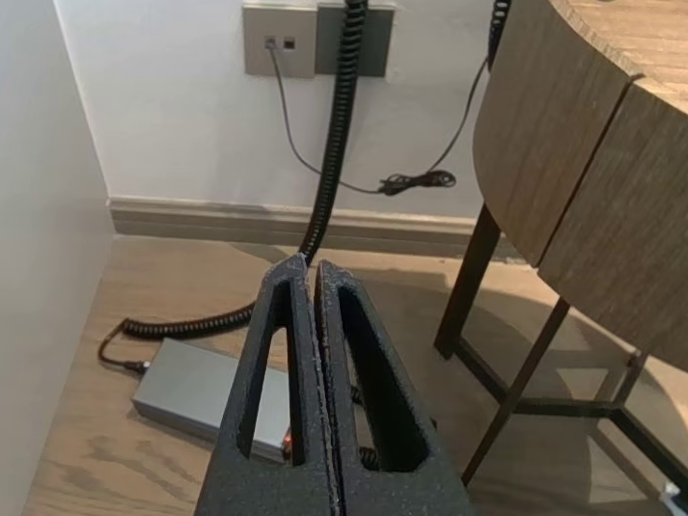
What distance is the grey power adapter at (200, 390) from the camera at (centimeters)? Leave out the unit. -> 77
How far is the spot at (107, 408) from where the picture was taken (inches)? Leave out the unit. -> 32
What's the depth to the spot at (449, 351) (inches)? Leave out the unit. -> 35
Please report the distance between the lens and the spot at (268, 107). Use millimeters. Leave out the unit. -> 833
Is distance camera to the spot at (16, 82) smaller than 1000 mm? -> Yes
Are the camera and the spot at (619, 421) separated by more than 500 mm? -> Yes
